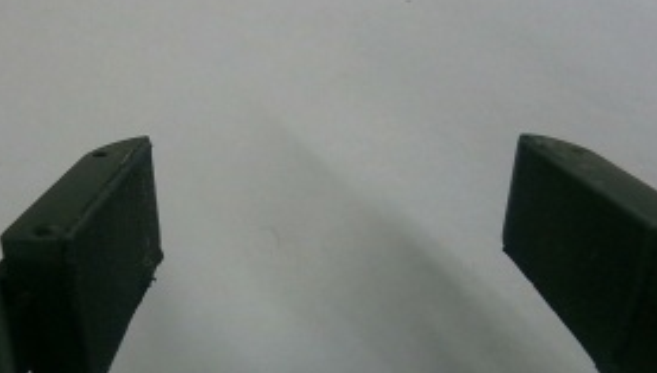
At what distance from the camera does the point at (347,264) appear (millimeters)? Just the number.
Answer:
138
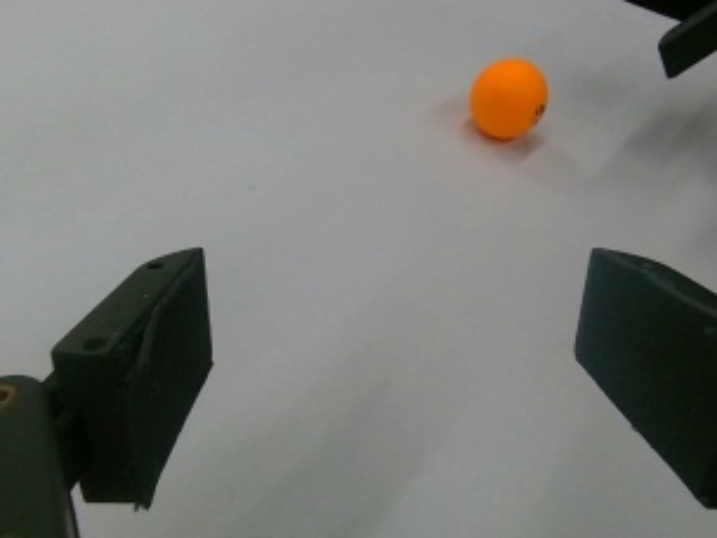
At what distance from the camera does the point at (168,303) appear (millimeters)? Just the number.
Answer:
80
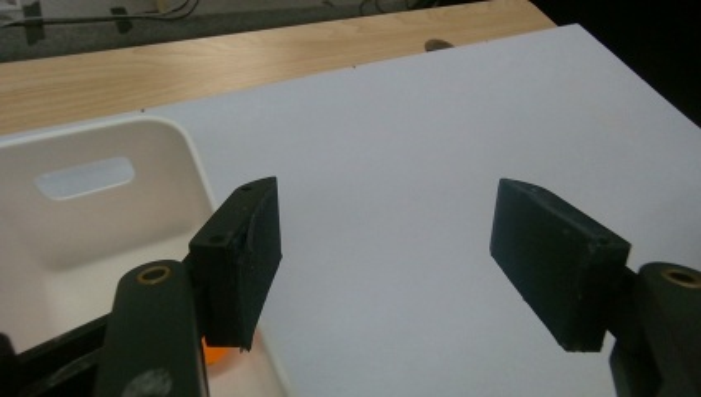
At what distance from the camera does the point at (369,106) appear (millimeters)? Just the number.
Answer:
352
